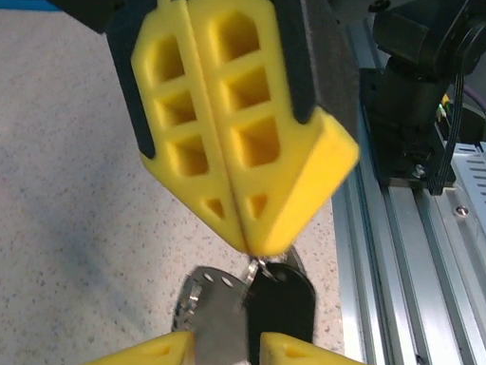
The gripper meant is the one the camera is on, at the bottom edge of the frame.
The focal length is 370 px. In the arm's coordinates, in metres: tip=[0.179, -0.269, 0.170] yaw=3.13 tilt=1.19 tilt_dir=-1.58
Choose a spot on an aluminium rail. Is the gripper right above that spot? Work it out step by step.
Aluminium rail: pixel (412, 275)
Where the gripper would land: below the image
Gap right in the image ≈ 0.143 m
Gap up in the image ≈ 0.121 m
Image right, in the arm's axes = (cos(yaw), sin(yaw)) = (cos(3.13), sin(3.13)) = (-1.000, 0.012)
Image up, in the arm's axes = (-sin(yaw), cos(yaw)) = (-0.012, -1.000)
Move = gap right × image right + gap up × image up = 0.143 × (-1.000, 0.012) + 0.121 × (-0.012, -1.000) = (-0.144, -0.119) m
New position = tip + move = (0.179, -0.269) + (-0.144, -0.119) = (0.035, -0.388) m
Length of the move = √((-0.144)² + (-0.119)²) = 0.187 m
Lined up (within 0.02 m)? 0.187 ≥ 0.02, so no
